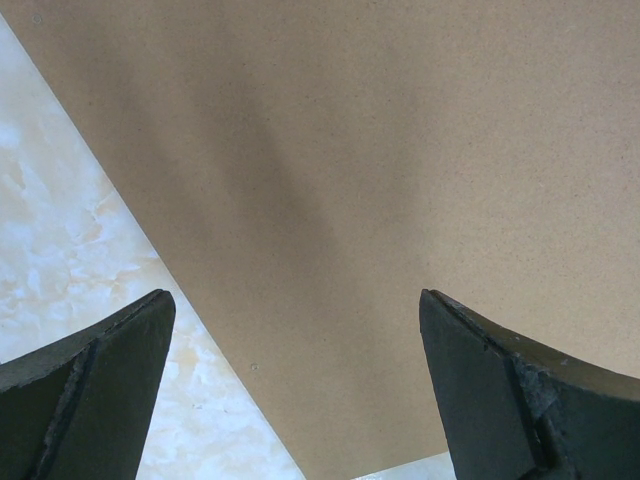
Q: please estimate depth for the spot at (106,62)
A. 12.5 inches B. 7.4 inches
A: B. 7.4 inches
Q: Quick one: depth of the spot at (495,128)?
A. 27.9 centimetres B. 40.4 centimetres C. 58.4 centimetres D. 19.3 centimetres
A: D. 19.3 centimetres
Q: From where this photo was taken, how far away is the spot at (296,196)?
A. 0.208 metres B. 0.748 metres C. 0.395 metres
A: A. 0.208 metres
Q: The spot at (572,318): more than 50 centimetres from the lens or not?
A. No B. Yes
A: A. No
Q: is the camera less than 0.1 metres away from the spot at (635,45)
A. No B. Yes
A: A. No
